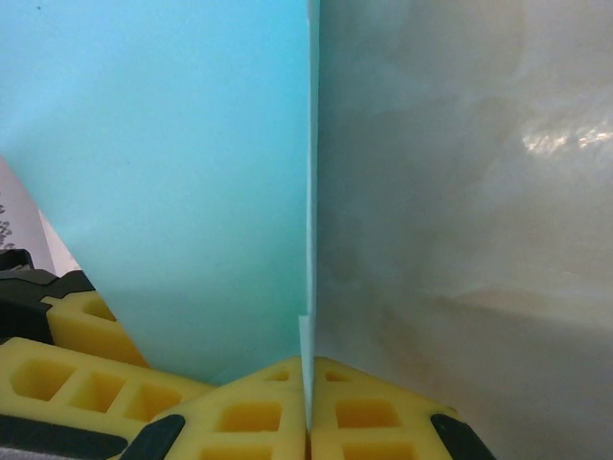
1. is the camera less than 5 cm away from the paper at [172, 172]
[A] Yes [B] No
[B]
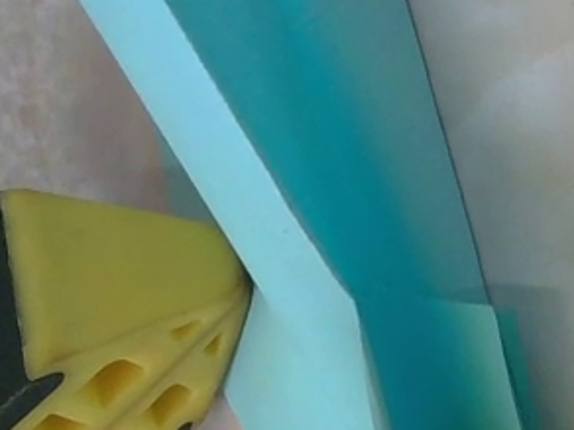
2. is the camera less than 20 cm away from point [305, 183]
[A] Yes [B] No
[A]
